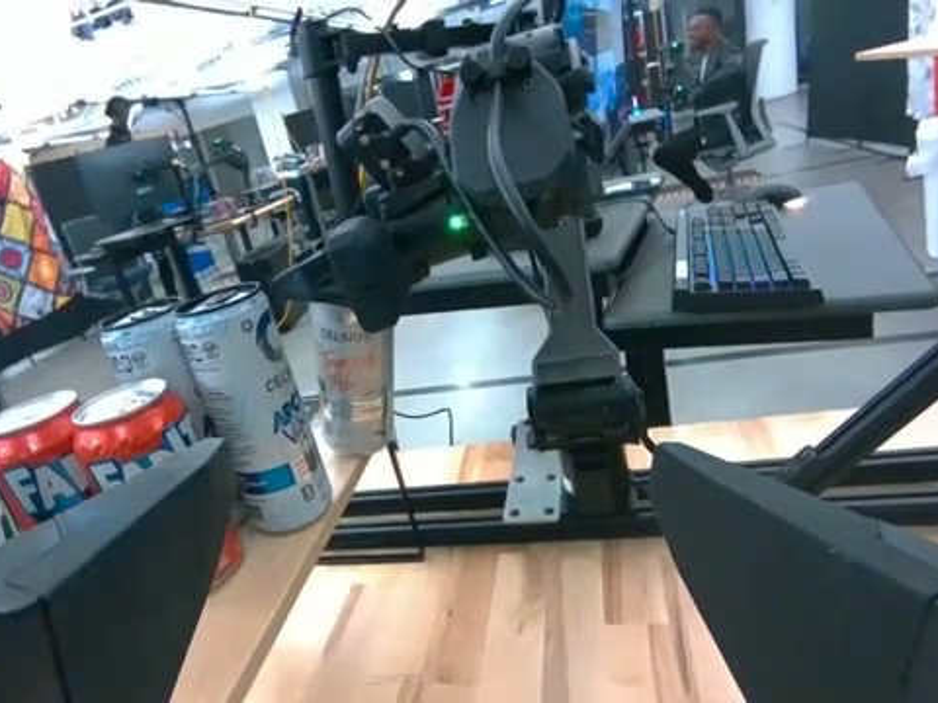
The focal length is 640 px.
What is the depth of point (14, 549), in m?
0.07
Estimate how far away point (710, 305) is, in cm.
75.4
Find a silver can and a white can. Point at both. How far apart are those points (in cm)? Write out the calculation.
Silver can: at (352, 352), depth ≈ 43.0 cm
White can: at (227, 325), depth ≈ 36.7 cm
Difference across the image ≈ 7.1 cm
Depth difference = 43.0 - 36.7 = 6.3 cm
Straight-line distance = √(difference across the image² + depth difference²) = √(7.1² + 6.3²) = 9.5 cm
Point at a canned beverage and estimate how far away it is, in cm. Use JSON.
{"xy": [43, 485], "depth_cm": 36.3}
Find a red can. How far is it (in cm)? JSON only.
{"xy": [135, 426], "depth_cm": 34.0}
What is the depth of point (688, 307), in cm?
76.9
